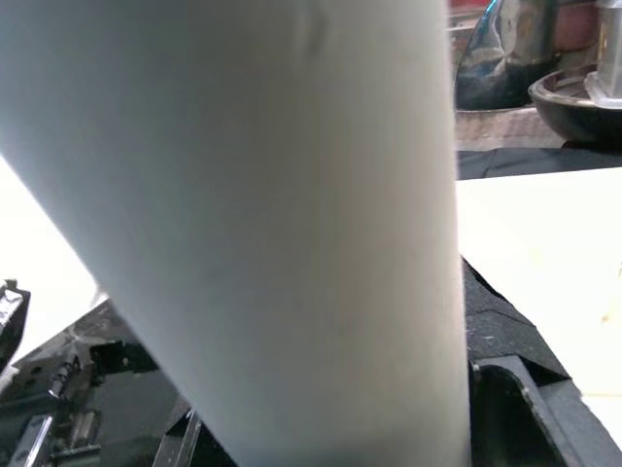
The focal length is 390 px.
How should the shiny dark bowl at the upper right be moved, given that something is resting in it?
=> Keep it level and steady.
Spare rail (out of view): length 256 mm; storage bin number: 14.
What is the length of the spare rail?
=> 256 mm
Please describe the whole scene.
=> A large, smooth, pale grey object fills the middle of the view, very close to the camera. Black parts are visible near the bottom, with bright white areas on both sides. At the upper right there is a shiny dark object and a dark bowl with something clear in it.
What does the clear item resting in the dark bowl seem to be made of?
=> It seems to be made of clear plastic.
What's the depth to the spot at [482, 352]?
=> Looks like 63 mm.
